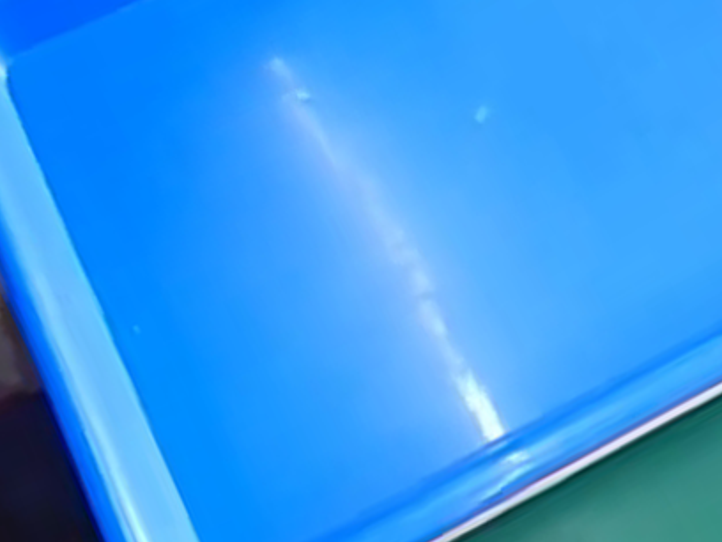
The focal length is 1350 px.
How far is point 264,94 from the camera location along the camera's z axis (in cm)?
49.4

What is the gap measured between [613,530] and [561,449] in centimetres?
4.2

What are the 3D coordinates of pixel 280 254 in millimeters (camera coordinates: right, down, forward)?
(-28, -7, 485)

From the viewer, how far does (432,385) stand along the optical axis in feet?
1.46

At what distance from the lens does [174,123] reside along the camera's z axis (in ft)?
1.65

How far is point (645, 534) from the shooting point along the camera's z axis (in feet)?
1.42

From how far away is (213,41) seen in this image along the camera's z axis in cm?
50.3

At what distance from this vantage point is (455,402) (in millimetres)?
438

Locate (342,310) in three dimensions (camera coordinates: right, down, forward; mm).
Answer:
(-6, 13, 471)

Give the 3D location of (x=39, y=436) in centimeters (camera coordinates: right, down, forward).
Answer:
(-20.0, 10.2, 88.0)

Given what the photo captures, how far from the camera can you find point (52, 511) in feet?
2.94

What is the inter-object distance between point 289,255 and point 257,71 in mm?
70

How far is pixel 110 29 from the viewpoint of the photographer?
50.7 centimetres

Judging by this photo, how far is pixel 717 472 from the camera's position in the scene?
43.5 cm
